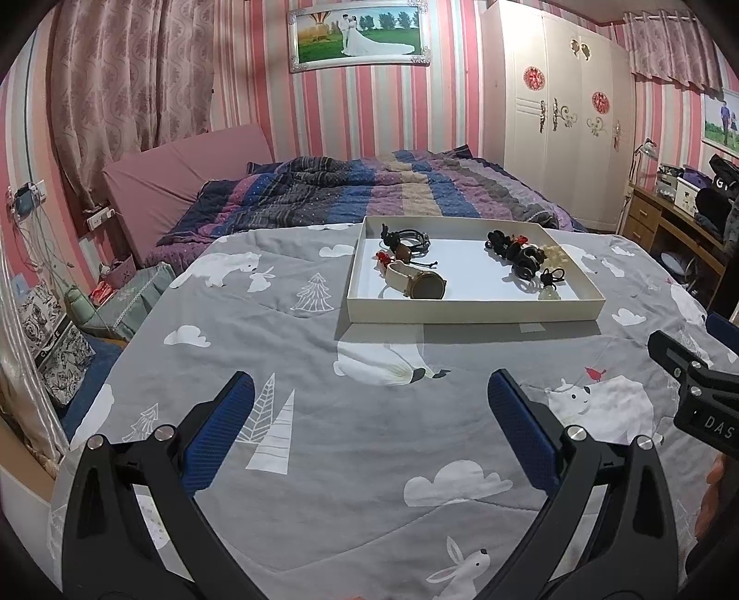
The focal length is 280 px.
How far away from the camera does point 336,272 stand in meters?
0.409

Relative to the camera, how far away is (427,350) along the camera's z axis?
282 millimetres

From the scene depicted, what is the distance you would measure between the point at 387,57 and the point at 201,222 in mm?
2271

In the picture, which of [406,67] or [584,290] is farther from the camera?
[406,67]

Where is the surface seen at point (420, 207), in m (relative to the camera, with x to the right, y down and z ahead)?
(0.228, -0.382, 1.214)

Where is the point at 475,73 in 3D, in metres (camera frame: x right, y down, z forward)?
(1.053, -2.183, 2.053)

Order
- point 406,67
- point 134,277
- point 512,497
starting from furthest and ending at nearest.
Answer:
point 406,67 → point 134,277 → point 512,497

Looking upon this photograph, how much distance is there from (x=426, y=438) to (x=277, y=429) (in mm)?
122

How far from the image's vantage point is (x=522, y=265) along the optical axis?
374mm

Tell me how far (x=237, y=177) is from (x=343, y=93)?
1339 mm

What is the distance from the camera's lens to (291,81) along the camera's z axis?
7.244 feet

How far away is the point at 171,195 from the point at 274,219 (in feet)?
2.567

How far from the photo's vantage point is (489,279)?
378 mm

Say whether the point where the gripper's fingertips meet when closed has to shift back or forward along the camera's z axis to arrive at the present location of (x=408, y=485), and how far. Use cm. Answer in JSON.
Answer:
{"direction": "forward", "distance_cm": 4.2}

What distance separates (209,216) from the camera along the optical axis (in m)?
1.349

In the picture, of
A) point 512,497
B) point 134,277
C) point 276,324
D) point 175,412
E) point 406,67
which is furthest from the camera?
point 406,67

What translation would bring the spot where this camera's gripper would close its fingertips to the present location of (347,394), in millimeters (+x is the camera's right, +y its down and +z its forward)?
(-19, 54, 113)

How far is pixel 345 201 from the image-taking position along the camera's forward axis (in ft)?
4.441

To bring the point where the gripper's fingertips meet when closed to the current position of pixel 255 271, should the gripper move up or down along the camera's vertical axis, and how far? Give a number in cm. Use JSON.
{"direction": "up", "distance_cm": 7.1}

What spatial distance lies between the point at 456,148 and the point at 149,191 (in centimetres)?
265.9

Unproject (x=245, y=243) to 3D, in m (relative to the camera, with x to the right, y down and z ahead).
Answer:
(-0.237, -0.097, 0.507)

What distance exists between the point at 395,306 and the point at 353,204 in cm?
109.2

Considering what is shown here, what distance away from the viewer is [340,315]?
13.06 inches

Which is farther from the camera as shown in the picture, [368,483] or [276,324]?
[276,324]

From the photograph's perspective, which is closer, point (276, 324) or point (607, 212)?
point (276, 324)

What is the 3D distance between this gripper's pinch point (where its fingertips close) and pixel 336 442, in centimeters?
11.4

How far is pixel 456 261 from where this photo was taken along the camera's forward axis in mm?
419
